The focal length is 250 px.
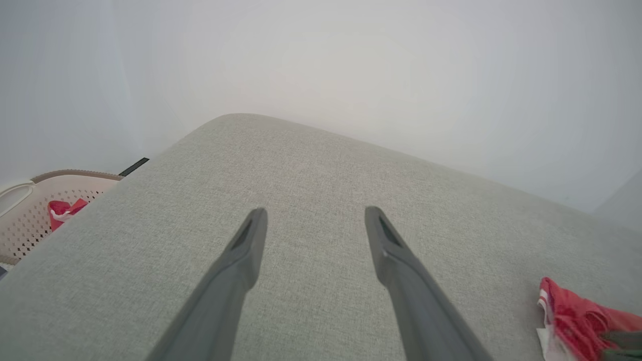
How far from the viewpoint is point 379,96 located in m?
0.567

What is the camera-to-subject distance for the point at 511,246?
0.298 meters

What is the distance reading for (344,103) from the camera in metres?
0.588

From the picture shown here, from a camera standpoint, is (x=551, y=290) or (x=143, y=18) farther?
(x=143, y=18)

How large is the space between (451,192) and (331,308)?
0.263 meters

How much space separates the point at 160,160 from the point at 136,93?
52.5cm

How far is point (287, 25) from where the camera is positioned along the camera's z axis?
513 mm

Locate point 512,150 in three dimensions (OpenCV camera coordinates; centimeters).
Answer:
(47.2, -5.7, 58.5)

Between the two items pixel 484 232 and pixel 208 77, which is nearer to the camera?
pixel 484 232

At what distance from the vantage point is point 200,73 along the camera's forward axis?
608mm

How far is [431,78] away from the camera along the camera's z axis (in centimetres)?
52.8

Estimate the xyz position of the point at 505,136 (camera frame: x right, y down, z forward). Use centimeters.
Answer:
(44.3, -8.9, 57.1)

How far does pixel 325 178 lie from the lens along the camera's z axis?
341mm

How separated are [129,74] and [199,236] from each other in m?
0.665

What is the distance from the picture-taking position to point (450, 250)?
277 mm

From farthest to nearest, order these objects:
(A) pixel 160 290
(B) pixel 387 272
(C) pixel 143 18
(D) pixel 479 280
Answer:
1. (C) pixel 143 18
2. (D) pixel 479 280
3. (A) pixel 160 290
4. (B) pixel 387 272

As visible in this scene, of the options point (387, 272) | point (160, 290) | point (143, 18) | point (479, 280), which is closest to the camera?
point (387, 272)

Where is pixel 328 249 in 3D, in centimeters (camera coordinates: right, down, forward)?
(0.9, 7.7, 25.0)

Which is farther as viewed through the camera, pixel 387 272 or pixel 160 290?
pixel 160 290

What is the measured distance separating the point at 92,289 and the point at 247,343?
12.8cm

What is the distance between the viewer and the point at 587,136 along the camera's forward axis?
1.728 ft

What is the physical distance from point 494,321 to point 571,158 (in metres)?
0.586

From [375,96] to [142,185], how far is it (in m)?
0.484
